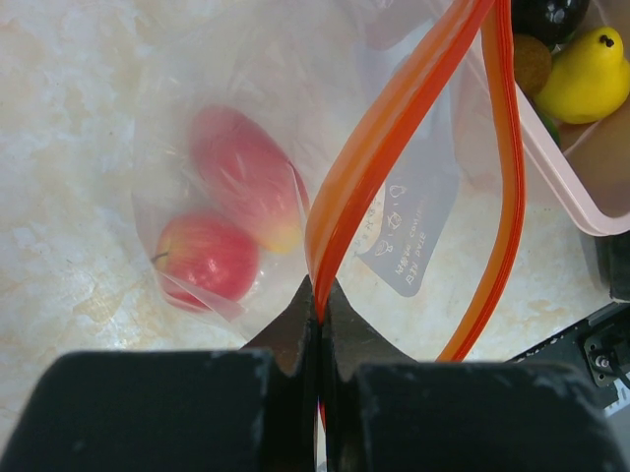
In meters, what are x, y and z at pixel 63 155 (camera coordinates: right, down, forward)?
(-0.206, -0.065, 0.306)

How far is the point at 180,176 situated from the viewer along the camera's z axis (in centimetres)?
32.6

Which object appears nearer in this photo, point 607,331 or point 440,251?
point 440,251

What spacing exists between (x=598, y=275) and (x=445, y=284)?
0.193 metres

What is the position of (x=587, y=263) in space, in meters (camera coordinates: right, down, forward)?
(0.301, 0.030, 0.428)

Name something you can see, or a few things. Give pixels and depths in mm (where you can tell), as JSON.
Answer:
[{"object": "clear zip-top bag", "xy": [413, 236]}, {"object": "yellow pear", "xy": [589, 74], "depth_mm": 311}, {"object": "red apple", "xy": [202, 258], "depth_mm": 298}, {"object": "pink-red fruit", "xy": [241, 172], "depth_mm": 327}]

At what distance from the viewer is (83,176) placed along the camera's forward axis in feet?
1.018

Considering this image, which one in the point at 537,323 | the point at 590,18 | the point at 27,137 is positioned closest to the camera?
the point at 27,137

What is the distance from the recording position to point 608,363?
434mm

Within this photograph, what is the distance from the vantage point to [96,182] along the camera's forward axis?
31.3 centimetres

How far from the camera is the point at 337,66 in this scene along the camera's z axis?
0.342 m

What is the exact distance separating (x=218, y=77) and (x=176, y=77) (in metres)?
0.033

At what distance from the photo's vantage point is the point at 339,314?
105mm

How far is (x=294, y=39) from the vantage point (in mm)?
332

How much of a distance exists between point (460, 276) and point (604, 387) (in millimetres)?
243

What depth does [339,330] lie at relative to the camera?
0.093 meters

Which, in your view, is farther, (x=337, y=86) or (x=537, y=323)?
(x=537, y=323)

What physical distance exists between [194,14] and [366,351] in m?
0.331
